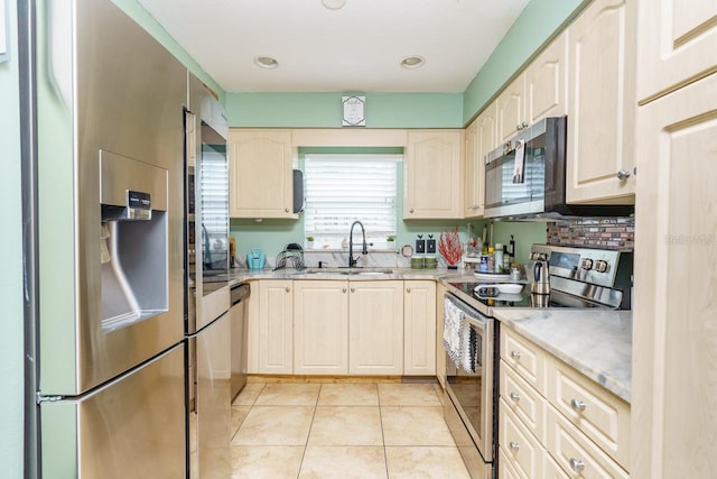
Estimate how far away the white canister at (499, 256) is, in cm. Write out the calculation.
Edge pixels: (498, 243), (498, 272)
True span: about 23.3 cm
Span in the image = 272 - 243 = 29 px
Focal length: about 370 px
Distance = focal length * true span / span in the image = 370 * 23.3 / 29 = 297.3 cm
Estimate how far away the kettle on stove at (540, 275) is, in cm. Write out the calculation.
Edge pixels: (541, 259), (540, 294)
True span: about 18.6 cm
Span in the image = sqrt((541 - 540)^2 + (294 - 259)^2) = 35 px
Distance = focal length * true span / span in the image = 370 * 18.6 / 35 = 196.6 cm
